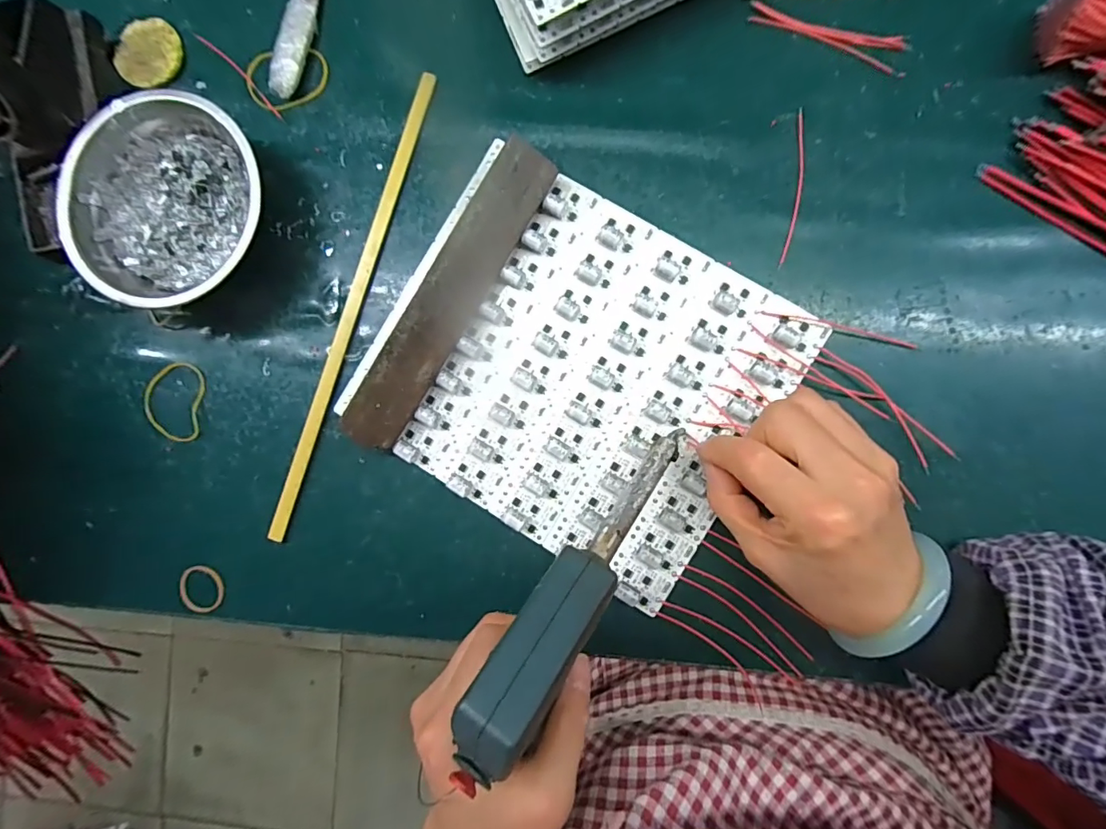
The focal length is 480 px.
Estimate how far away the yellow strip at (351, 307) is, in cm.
31.1
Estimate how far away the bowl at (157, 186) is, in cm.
30.6
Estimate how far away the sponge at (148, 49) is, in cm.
33.1
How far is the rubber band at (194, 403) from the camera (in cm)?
32.2
